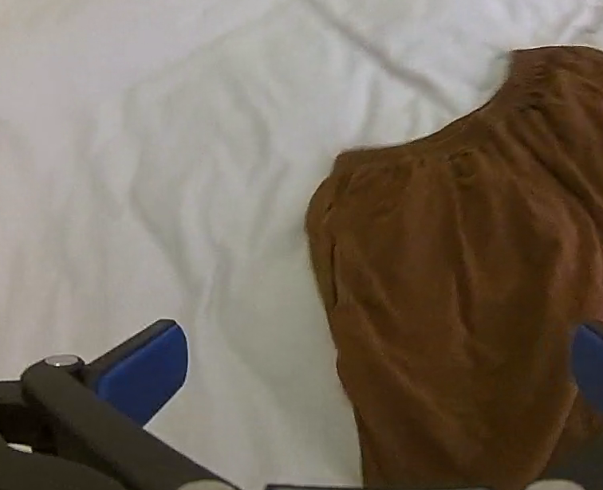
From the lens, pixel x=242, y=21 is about 66.1 cm away.
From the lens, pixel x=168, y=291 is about 47.9 cm away.
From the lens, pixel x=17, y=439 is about 9.0 cm away.
